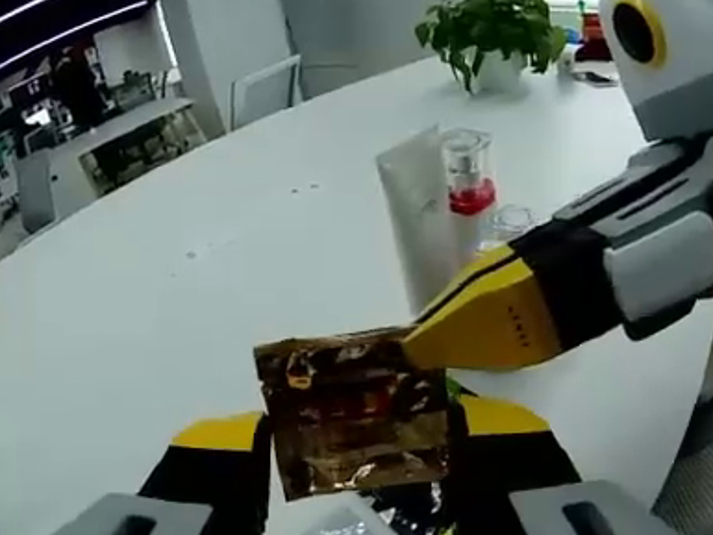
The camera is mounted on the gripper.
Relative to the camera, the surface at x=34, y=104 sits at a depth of 3186 millimetres.
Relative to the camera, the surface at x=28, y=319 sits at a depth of 488 millimetres.
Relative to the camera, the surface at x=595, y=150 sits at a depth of 549 millimetres.
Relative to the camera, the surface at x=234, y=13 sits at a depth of 2309 millimetres.
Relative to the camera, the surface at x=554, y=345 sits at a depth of 96 millimetres.
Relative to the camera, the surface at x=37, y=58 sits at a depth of 3050 millimetres.
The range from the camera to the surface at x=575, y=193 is 466 millimetres.
